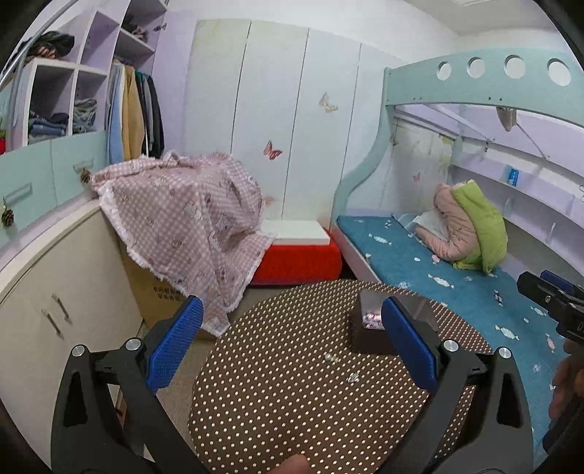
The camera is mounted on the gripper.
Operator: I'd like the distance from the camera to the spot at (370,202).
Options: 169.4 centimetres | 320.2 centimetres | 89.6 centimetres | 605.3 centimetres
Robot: 169.4 centimetres
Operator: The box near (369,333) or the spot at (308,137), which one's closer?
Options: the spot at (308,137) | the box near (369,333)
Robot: the box near (369,333)
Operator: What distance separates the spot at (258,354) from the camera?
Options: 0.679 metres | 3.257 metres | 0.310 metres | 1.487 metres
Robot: 0.310 metres
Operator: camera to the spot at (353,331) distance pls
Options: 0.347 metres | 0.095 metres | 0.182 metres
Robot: 0.347 metres
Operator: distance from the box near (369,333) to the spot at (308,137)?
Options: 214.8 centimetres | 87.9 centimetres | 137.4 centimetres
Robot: 137.4 centimetres
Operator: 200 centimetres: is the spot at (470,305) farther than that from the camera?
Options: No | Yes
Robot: No
